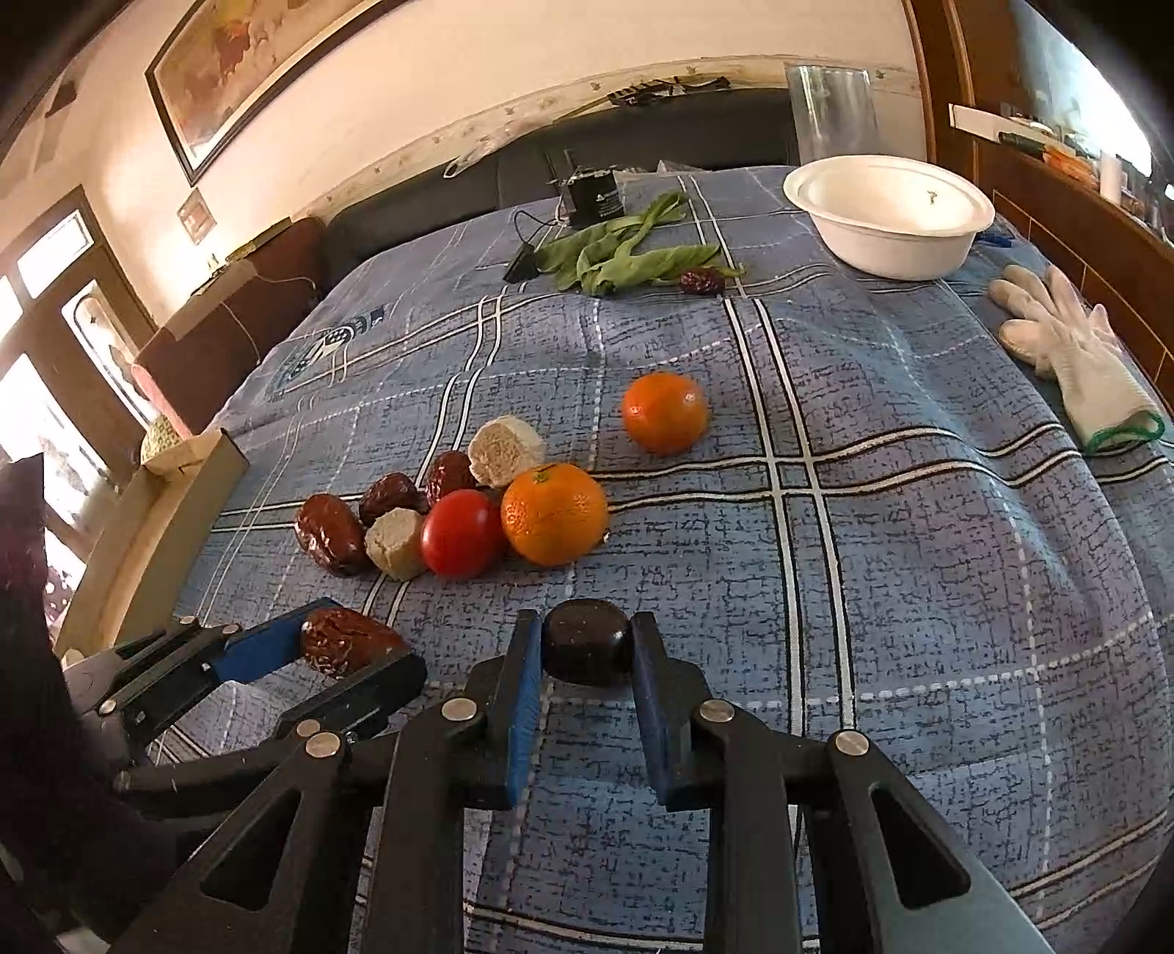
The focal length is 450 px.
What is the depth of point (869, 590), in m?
0.114
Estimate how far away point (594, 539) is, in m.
0.144
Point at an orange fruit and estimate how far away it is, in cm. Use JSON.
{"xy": [552, 508], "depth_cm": 13.9}
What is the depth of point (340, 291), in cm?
53.0
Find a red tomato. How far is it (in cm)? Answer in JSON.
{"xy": [462, 541], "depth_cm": 14.8}
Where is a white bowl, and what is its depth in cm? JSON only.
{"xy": [907, 220], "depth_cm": 21.3}
